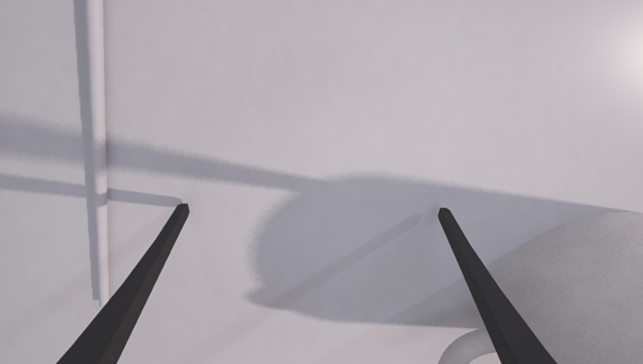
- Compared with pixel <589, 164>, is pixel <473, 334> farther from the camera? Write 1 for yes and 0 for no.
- 1
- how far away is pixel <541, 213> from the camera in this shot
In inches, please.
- ~5.2 inches
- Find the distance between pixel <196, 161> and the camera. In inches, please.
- ~4.5 inches
